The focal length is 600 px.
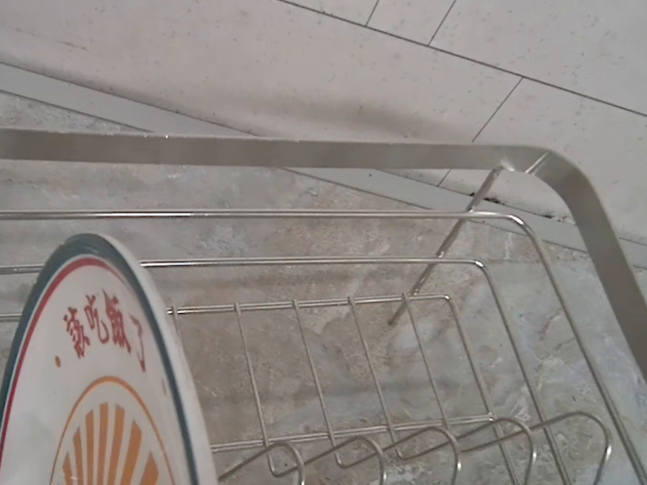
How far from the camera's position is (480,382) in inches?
13.54

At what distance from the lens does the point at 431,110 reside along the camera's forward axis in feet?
1.310

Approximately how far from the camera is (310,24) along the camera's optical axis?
0.350 meters

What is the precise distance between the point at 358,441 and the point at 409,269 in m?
0.108

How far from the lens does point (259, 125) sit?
1.313 feet

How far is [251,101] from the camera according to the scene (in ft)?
1.267

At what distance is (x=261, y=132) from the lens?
0.401 metres

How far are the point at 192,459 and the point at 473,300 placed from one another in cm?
31.1

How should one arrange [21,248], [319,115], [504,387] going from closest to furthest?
[21,248] < [504,387] < [319,115]

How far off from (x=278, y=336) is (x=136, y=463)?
0.191 meters

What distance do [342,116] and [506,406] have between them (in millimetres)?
190

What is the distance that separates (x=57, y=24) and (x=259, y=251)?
0.569 ft

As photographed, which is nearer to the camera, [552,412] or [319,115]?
[552,412]

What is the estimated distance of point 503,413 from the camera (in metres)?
0.342

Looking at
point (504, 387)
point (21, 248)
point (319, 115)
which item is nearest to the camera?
point (21, 248)

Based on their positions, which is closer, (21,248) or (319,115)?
(21,248)

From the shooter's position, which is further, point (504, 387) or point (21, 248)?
point (504, 387)

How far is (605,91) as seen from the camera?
39.1 cm

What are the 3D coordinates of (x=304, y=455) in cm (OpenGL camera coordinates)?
(-1.1, -9.7, -28.3)

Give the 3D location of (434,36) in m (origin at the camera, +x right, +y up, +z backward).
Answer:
(0.056, 0.104, -0.359)

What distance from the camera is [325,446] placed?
0.952 ft

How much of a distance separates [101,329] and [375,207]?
0.862 ft

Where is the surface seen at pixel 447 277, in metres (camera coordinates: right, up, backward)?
(0.070, -0.023, -0.377)
